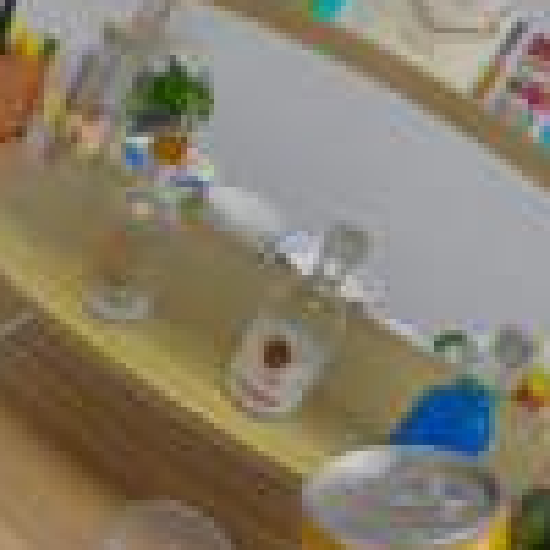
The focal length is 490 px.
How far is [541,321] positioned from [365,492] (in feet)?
6.956

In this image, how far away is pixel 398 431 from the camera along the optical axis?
0.715 ft

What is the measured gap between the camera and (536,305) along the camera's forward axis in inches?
73.38

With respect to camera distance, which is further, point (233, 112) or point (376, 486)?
point (233, 112)

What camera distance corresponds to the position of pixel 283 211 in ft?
6.899

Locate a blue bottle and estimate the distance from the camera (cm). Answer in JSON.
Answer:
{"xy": [442, 420], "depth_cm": 19.7}

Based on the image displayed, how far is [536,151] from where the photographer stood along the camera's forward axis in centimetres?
13.5

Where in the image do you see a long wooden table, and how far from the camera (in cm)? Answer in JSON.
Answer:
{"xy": [24, 393], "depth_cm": 35.7}

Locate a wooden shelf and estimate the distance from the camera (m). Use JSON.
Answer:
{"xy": [327, 46], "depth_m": 0.148}

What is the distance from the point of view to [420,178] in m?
1.877

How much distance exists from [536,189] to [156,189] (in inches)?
74.79

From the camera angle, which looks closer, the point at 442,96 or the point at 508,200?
the point at 442,96

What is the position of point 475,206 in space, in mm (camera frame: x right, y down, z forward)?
(806, -296, 1835)

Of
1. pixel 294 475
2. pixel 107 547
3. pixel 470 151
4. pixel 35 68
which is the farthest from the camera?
pixel 470 151

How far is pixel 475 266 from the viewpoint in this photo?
1.907 metres

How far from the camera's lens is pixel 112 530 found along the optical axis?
0.566 feet

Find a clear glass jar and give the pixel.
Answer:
(123,255)

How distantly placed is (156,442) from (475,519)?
0.344 meters

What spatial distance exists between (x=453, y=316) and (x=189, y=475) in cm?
184.9

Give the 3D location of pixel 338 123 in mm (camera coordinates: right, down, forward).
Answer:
(238, -630, 1918)

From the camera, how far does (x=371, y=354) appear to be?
0.330 metres

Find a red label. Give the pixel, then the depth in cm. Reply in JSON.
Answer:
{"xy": [288, 343], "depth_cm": 20.5}
